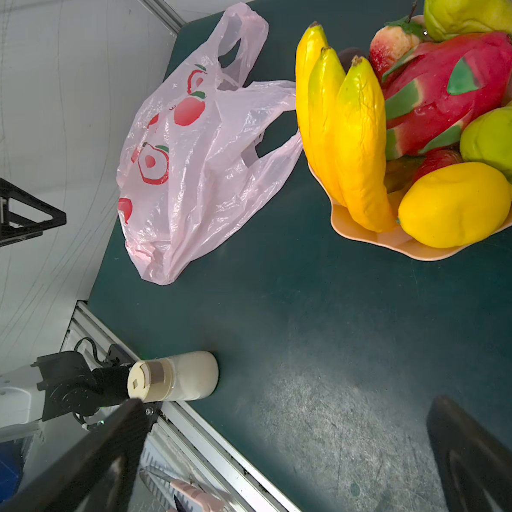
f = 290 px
Operator: Which vertical edge of the frame is not the closest one to the lemon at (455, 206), left or right?
Robot: left
Operator: If the picture were mirrored top-to-bottom, would the strawberry at (400, 35) then sit nearer the bottom edge than the lemon?
Robot: yes
Operator: With columns numbered from the right edge, is the column shift that would bring the green pear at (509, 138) to the centre positive or negative?
Robot: positive
Operator: Looking through the wrist camera, on which side of the gripper would you not find the lemon: right or left?
Robot: left
Operator: Between the claim that the strawberry at (400, 35) is further left than the green pear and the claim that the green pear is further left than the strawberry at (400, 35), which is correct, the first claim or the second claim?
Robot: the first claim
